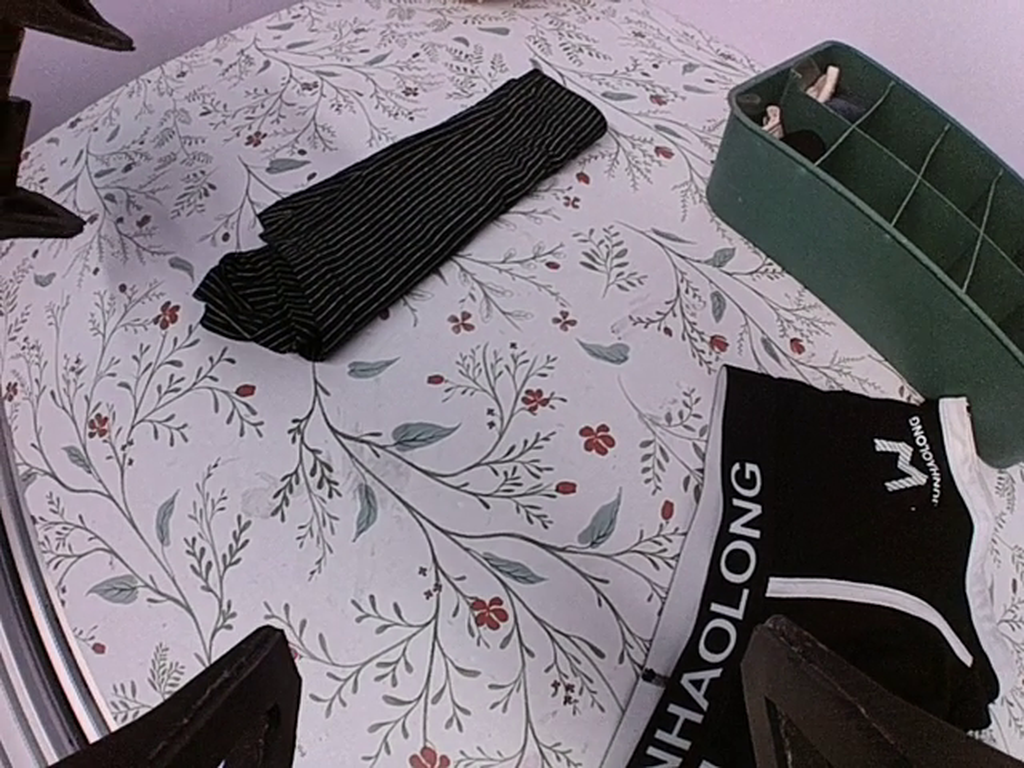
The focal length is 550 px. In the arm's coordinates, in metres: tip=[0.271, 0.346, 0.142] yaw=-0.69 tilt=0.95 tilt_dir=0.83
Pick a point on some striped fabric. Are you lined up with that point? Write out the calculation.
Striped fabric: at (360, 236)
Going straight down, the gripper lands at: (500, 657)
Error right in the image ~ -0.078 m
Error up in the image ~ 0.214 m
Image right, in the arm's axes = (cos(yaw), sin(yaw)) = (cos(-0.69), sin(-0.69)) = (0.771, -0.637)
Image up, in the arm's axes = (-sin(yaw), cos(yaw)) = (0.637, 0.771)
Move = error right * image right + error up * image up = -0.078 * (0.771, -0.637) + 0.214 * (0.637, 0.771) = (0.076, 0.215) m
New position = tip + move = (0.271, 0.346) + (0.076, 0.215) = (0.347, 0.561) m
Length of the move = sqrt(0.076**2 + 0.215**2) = 0.228 m
Lined up (within 0.02 m)? 0.228 >= 0.02, so no
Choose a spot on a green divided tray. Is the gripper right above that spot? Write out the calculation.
Green divided tray: at (840, 224)
Going straight down, the gripper lands at: (500, 657)
Error right in the image ~ 0.187 m
Error up in the image ~ 0.197 m
Image right, in the arm's axes = (cos(yaw), sin(yaw)) = (cos(-0.69), sin(-0.69)) = (0.771, -0.637)
Image up, in the arm's axes = (-sin(yaw), cos(yaw)) = (0.637, 0.771)
Move = error right * image right + error up * image up = 0.187 * (0.771, -0.637) + 0.197 * (0.637, 0.771) = (0.270, 0.033) m
New position = tip + move = (0.271, 0.346) + (0.270, 0.033) = (0.541, 0.379) m
Length of the move = sqrt(0.270**2 + 0.033**2) = 0.272 m
Lined up (within 0.02 m)? 0.272 >= 0.02, so no
